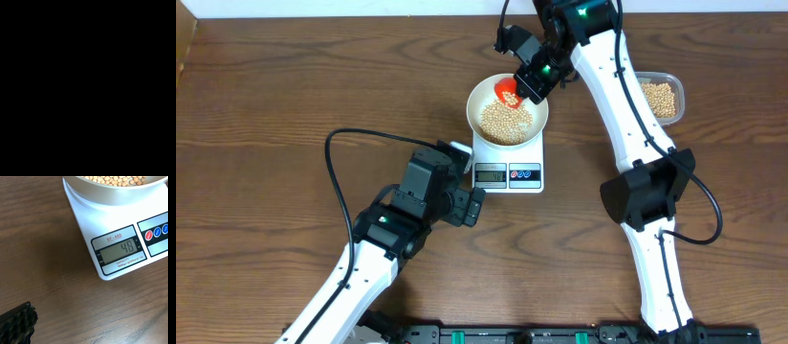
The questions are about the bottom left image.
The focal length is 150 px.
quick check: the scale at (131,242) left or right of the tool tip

Right

